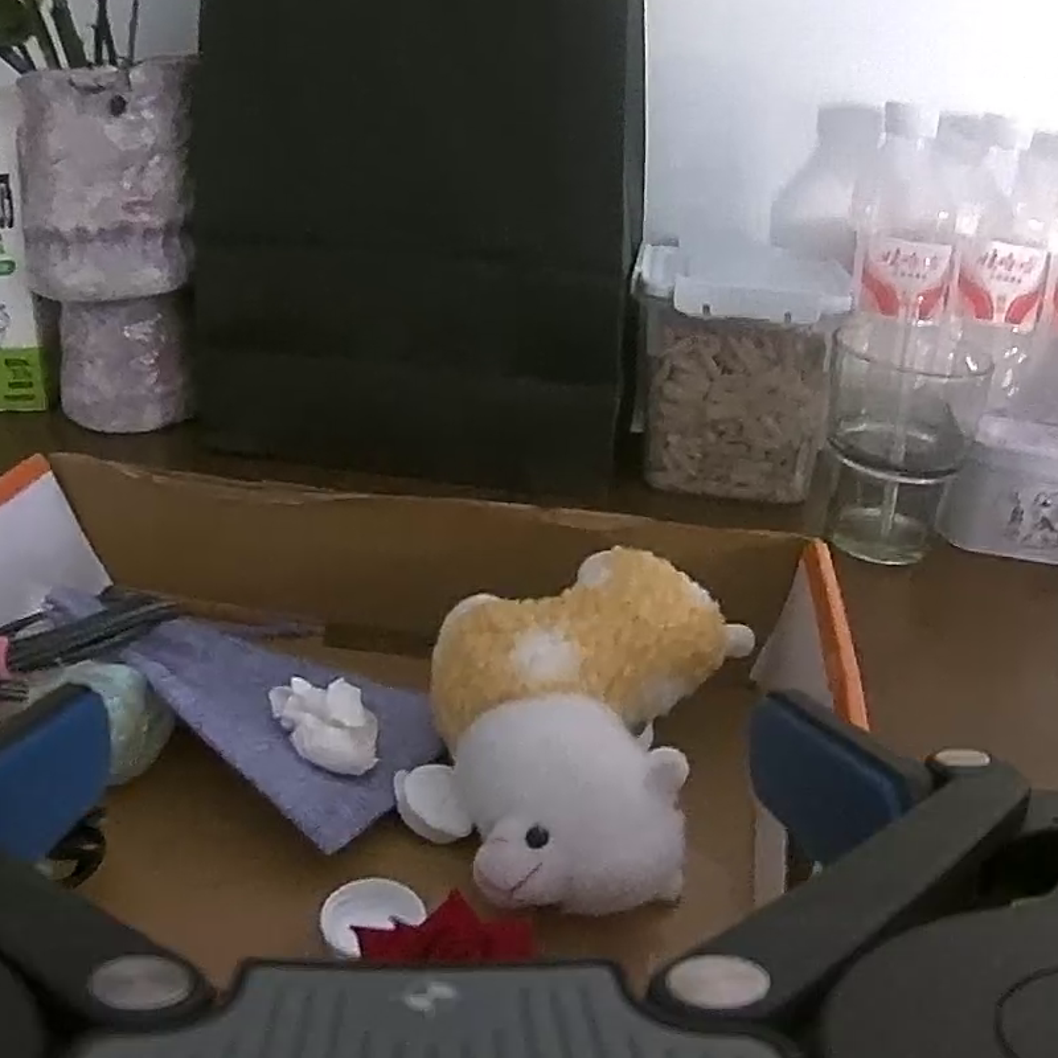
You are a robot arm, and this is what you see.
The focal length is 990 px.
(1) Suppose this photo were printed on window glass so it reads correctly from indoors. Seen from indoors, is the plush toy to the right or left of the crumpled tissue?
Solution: Right
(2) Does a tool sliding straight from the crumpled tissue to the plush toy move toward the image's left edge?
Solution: No
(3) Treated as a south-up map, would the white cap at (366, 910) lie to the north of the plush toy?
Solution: Yes
